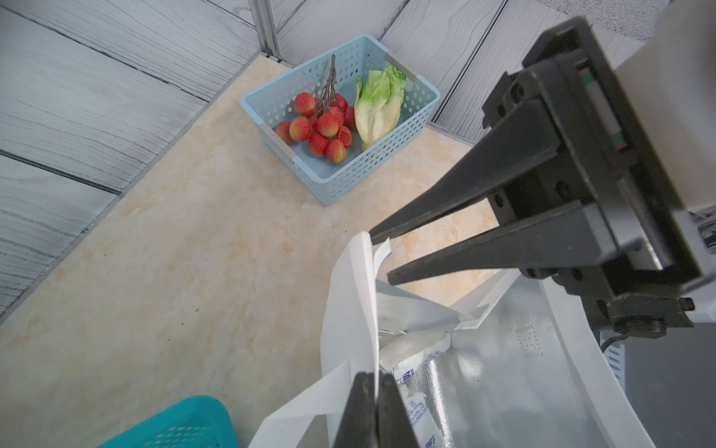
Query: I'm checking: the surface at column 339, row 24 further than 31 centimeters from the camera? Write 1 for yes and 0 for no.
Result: 1
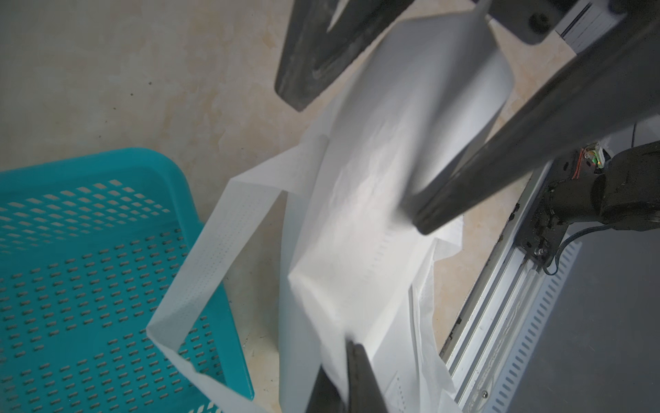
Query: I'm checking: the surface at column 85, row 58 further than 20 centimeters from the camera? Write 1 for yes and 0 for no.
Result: 1
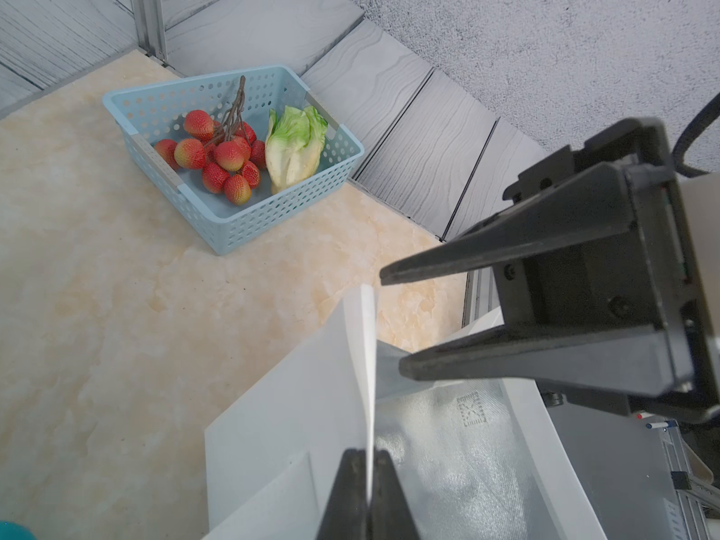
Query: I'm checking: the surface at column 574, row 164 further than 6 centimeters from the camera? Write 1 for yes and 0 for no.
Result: 1
